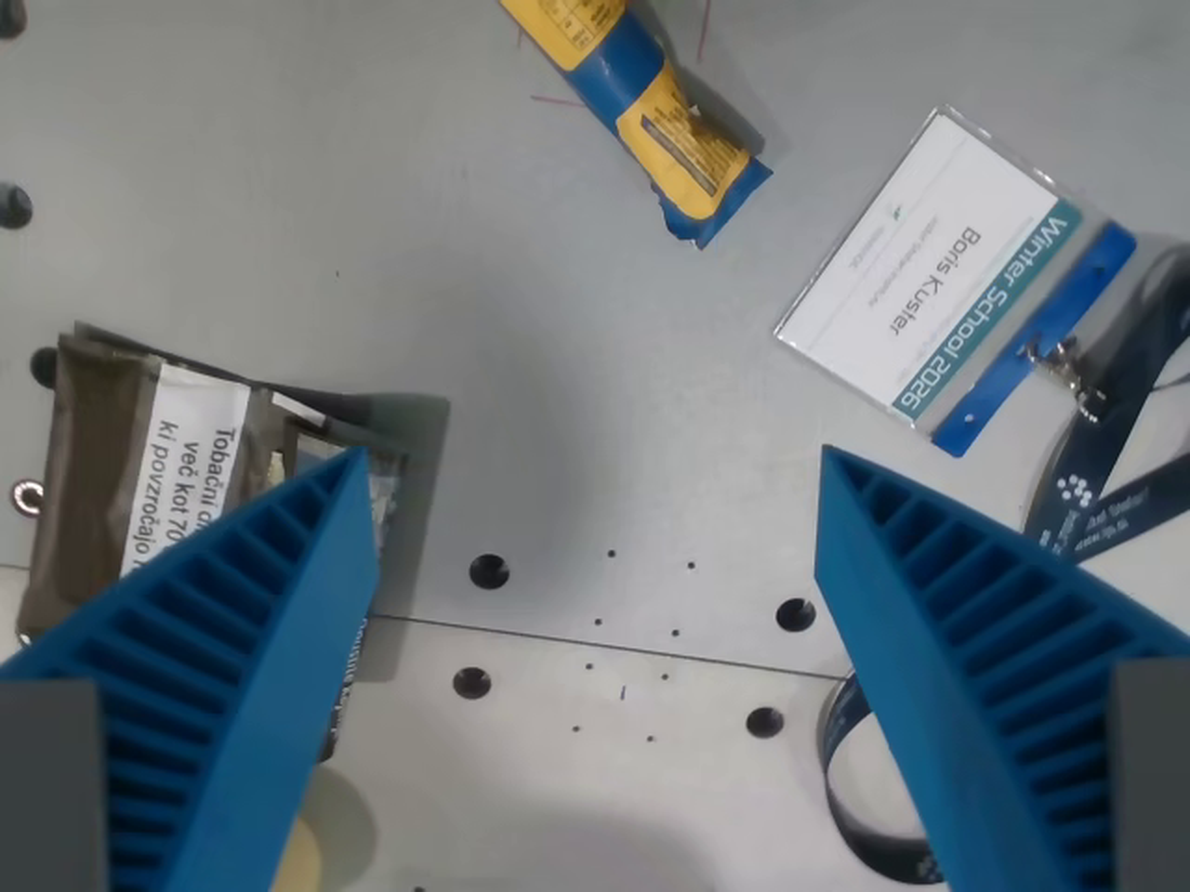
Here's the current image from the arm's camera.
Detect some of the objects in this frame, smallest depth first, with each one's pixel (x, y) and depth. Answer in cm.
1. yellow blue snack bar: [618, 69]; 38.3 cm
2. name badge with lanyard: [967, 262]; 44.3 cm
3. brown tobacco pouch: [106, 417]; 46.2 cm
4. metal ring: [26, 495]; 48.5 cm

